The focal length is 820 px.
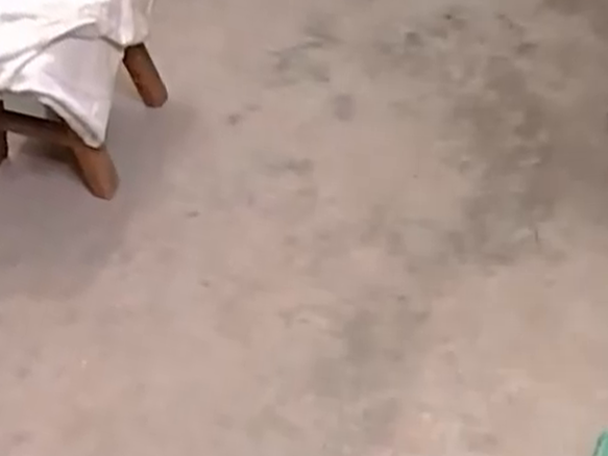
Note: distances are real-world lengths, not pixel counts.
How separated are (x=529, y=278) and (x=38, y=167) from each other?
908 millimetres

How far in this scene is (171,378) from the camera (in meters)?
1.237

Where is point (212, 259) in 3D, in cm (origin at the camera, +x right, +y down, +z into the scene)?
(-15.6, 5.4, 139.3)

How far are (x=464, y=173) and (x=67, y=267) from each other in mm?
717

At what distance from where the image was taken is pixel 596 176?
150.2 centimetres

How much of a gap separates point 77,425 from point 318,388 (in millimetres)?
351

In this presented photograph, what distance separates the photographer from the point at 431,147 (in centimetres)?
149.9

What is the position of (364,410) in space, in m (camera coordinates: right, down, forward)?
(0.087, 0.264, 1.187)

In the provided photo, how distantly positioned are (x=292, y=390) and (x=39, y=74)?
625 mm

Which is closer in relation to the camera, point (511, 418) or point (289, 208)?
point (511, 418)

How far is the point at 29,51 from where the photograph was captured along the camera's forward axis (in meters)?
1.281

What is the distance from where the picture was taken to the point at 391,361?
48.97 inches

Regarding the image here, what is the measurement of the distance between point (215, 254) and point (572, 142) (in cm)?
71.6

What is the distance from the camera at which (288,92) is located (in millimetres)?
1655

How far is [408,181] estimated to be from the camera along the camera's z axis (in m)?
1.454

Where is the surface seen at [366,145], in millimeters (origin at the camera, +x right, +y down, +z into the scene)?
(120, -159, 1554)

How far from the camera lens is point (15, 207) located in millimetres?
1502

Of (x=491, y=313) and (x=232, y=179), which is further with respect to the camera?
(x=232, y=179)

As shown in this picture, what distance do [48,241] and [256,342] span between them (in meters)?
0.435

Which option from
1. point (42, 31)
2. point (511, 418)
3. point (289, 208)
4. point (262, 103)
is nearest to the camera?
point (511, 418)

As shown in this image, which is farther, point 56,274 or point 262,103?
point 262,103

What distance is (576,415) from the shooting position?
3.853ft

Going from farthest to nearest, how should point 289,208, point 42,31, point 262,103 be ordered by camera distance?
1. point 262,103
2. point 289,208
3. point 42,31
